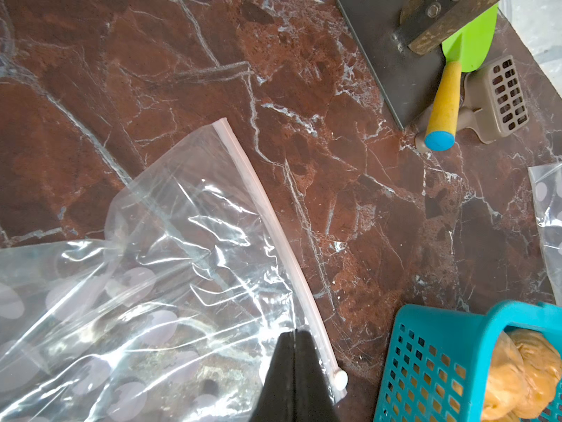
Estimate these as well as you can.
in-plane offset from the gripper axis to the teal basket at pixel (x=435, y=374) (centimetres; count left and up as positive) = -10.9, -10.0
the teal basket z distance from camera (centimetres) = 18.2
